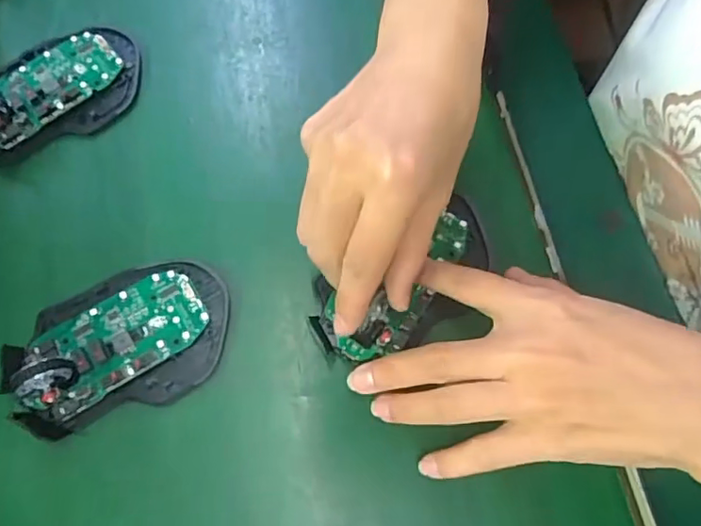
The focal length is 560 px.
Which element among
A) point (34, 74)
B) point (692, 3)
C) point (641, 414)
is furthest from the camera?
point (34, 74)

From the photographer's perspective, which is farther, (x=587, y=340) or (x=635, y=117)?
(x=635, y=117)

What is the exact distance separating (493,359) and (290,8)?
0.887ft

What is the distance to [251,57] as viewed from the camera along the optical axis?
36.0 cm

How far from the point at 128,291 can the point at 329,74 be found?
0.614 feet

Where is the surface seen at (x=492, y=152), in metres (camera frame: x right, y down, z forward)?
(0.133, -0.104, 0.530)

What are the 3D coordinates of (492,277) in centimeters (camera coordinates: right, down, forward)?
(6.6, 0.7, 26.4)

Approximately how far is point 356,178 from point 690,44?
0.521 ft

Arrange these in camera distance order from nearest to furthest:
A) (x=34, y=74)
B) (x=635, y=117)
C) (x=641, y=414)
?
(x=641, y=414) → (x=635, y=117) → (x=34, y=74)

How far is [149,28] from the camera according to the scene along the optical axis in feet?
1.186

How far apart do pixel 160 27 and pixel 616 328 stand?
325 mm

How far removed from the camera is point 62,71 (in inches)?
13.53

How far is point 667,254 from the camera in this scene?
1.003ft

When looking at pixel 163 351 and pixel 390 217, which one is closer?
pixel 390 217

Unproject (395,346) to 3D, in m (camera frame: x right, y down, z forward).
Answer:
(0.023, 0.043, 0.288)

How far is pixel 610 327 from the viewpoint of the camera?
0.755 feet

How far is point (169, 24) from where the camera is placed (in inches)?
14.47

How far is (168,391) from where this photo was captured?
0.944ft

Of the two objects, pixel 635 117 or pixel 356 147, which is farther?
pixel 635 117

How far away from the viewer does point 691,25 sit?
249 millimetres

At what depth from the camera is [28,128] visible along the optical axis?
0.326m

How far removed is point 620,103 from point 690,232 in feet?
0.250
